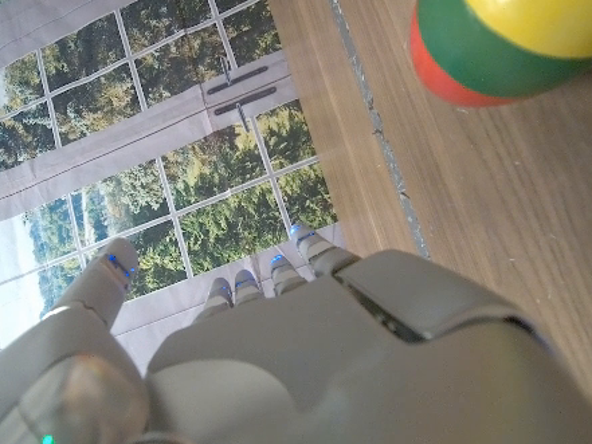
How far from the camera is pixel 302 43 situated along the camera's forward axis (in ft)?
1.539

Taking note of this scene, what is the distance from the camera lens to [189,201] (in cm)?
54.5

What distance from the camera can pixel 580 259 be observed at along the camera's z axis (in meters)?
0.158

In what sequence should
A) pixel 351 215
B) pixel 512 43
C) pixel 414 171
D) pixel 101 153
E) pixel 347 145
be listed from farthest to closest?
pixel 101 153 > pixel 351 215 > pixel 347 145 > pixel 414 171 > pixel 512 43

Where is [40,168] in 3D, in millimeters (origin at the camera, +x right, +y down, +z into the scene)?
(-530, -104, 538)

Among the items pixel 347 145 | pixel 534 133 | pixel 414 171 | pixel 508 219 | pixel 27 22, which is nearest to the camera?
pixel 534 133

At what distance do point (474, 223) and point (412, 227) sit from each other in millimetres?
81

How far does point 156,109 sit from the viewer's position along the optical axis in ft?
1.876

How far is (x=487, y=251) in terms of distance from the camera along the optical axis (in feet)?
0.697

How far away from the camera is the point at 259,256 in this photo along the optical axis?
0.538 metres

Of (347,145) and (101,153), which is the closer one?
(347,145)

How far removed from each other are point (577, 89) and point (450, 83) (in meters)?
0.055

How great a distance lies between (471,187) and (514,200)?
2.9 centimetres

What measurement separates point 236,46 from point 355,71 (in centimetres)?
37.7

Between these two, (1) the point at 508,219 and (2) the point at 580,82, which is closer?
(2) the point at 580,82

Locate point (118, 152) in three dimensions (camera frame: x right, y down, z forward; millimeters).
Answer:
(-358, -130, 553)

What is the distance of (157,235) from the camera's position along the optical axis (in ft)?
1.738

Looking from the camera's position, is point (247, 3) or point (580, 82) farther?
point (247, 3)

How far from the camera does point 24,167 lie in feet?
1.762

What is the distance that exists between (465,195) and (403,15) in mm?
118

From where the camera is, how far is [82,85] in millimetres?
575

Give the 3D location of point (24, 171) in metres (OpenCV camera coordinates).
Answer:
(-0.567, -0.100, 0.535)

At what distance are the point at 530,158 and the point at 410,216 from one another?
132 millimetres
